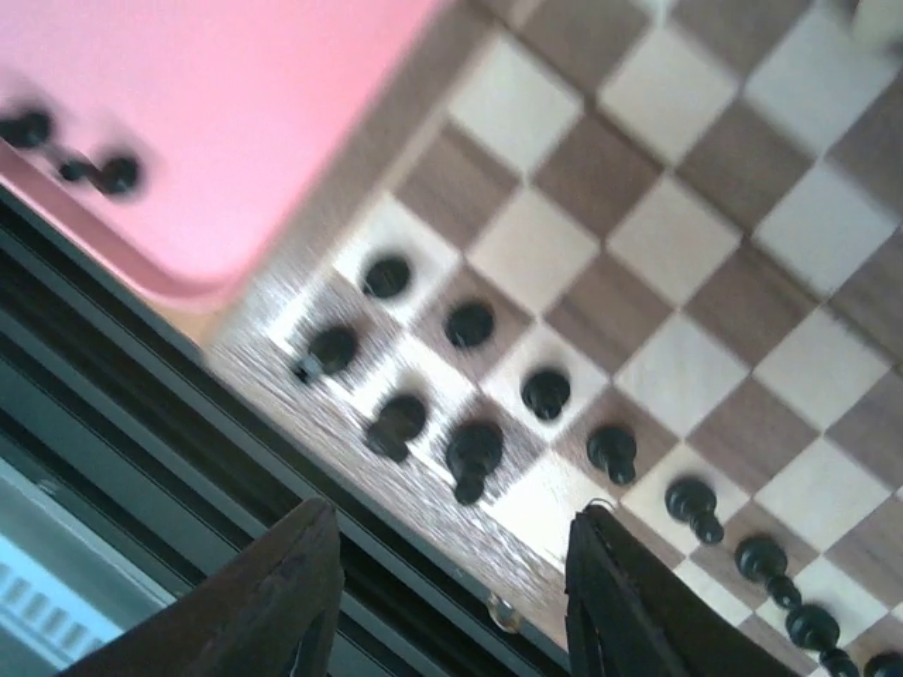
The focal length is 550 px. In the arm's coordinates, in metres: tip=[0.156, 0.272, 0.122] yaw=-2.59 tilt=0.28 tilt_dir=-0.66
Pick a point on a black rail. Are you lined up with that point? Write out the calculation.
Black rail: pixel (212, 478)
Spot straight below the gripper: (487, 390)
Gap right in the image ≈ -0.115 m
Gap up in the image ≈ -0.052 m
Image right, in the arm's axes = (cos(yaw), sin(yaw)) = (cos(-2.59), sin(-2.59)) = (-0.852, -0.524)
Image up, in the arm's axes = (-sin(yaw), cos(yaw)) = (0.524, -0.852)
Move = gap right × image right + gap up × image up = -0.115 × (-0.852, -0.524) + (-0.052) × (0.524, -0.852) = (0.071, 0.105) m
Goal = tip + move = (0.156, 0.272) + (0.071, 0.105) = (0.227, 0.377) m
Length of the move = √(0.071² + 0.105²) = 0.127 m
Lined up (within 0.02 m)? 0.127 ≥ 0.02, so no
